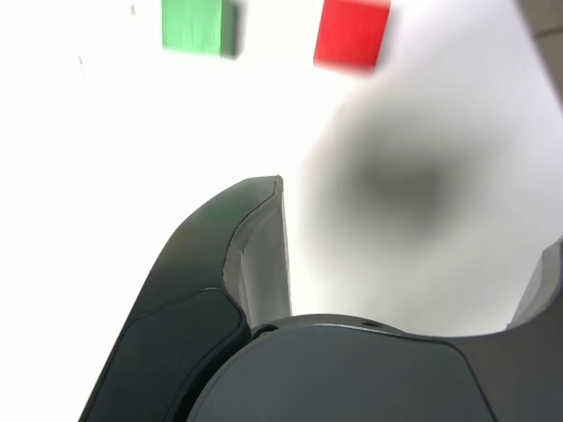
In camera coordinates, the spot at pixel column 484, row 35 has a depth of 24cm.
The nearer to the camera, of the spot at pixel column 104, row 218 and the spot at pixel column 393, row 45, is the spot at pixel column 393, row 45.
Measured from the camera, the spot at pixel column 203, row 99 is 27cm away.
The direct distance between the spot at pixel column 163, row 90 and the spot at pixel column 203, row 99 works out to 3cm.
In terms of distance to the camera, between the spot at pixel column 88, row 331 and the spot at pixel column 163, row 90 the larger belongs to the spot at pixel column 88, row 331.
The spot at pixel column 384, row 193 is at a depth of 28cm.
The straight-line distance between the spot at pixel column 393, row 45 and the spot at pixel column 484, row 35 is 6cm.
